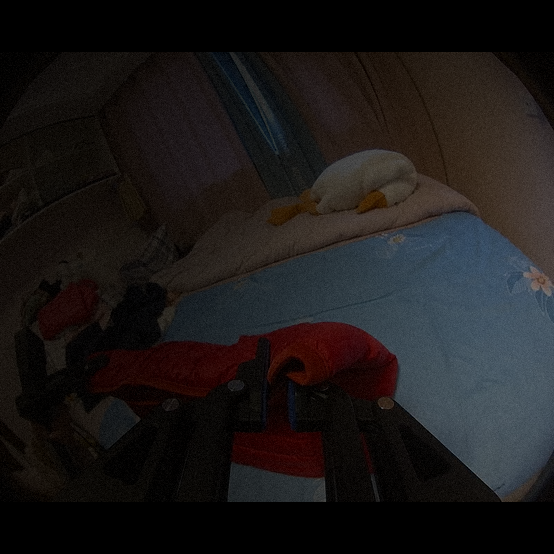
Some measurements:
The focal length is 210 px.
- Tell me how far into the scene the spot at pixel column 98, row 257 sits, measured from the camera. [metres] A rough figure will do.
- It's roughly 1.1 meters from the lens.
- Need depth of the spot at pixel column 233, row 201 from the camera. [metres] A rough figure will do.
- I'd estimate 1.5 meters.
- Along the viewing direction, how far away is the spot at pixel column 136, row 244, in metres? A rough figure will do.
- 1.4 meters or so.
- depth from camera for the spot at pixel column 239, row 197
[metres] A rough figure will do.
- It's about 1.5 meters away.
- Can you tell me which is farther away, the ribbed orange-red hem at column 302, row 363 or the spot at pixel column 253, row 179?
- My answer is the spot at pixel column 253, row 179.
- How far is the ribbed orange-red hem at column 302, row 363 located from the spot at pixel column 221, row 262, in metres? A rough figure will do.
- My estimate is 0.9 meters.
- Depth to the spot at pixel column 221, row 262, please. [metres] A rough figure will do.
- The camera is 0.9 meters from the spot at pixel column 221, row 262.
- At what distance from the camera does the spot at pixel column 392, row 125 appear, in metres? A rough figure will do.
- Approximately 0.9 meters.
